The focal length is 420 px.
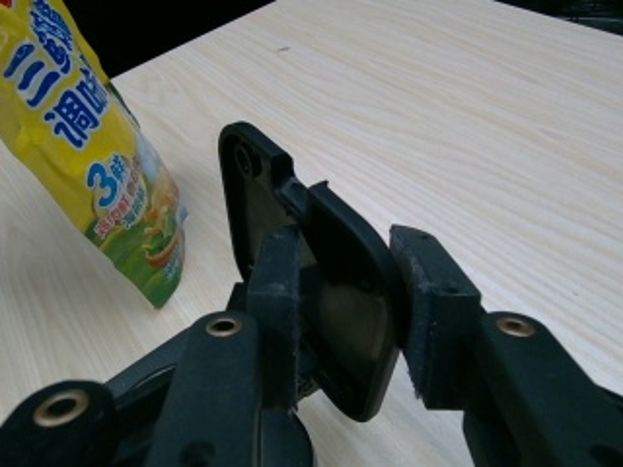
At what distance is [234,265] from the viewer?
281mm

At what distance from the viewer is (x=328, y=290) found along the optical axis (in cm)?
10.1

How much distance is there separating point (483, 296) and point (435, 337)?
18.9 centimetres

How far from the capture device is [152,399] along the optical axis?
0.212 ft

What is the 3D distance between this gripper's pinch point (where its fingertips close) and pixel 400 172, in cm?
22.1

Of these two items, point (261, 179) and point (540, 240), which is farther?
point (540, 240)

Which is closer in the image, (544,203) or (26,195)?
(544,203)

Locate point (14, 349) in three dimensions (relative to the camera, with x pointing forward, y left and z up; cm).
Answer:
(26.0, 18.5, -7.2)

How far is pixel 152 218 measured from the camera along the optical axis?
0.246 m

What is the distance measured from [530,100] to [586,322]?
0.675 feet

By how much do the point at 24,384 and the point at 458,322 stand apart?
10.57 inches

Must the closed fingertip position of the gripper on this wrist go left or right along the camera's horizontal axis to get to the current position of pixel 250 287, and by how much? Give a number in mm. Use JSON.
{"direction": "left", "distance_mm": 19}

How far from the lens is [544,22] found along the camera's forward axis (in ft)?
1.408

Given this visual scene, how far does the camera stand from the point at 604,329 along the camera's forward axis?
22.6 cm

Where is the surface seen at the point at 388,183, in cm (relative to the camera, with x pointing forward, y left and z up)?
(31.3, -5.7, 3.7)

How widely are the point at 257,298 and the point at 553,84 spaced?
15.29 inches

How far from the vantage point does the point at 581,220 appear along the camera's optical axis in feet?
0.892

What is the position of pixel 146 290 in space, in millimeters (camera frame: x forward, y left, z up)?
(254, 99, -35)

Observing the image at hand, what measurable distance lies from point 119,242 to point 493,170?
25.5cm

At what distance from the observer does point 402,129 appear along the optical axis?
0.350 m

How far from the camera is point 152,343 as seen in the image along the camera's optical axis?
25.3 cm

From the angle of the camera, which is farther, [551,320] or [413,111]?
[413,111]

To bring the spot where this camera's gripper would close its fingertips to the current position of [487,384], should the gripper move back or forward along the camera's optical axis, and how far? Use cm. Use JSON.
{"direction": "back", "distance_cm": 4.7}

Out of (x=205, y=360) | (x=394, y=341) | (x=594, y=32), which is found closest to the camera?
(x=205, y=360)

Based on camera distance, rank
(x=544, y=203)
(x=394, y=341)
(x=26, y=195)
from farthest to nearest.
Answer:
(x=26, y=195), (x=544, y=203), (x=394, y=341)

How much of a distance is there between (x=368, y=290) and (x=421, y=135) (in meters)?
0.281

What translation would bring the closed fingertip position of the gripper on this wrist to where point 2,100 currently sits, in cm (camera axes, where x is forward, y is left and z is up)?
(5.4, 13.1, 5.9)
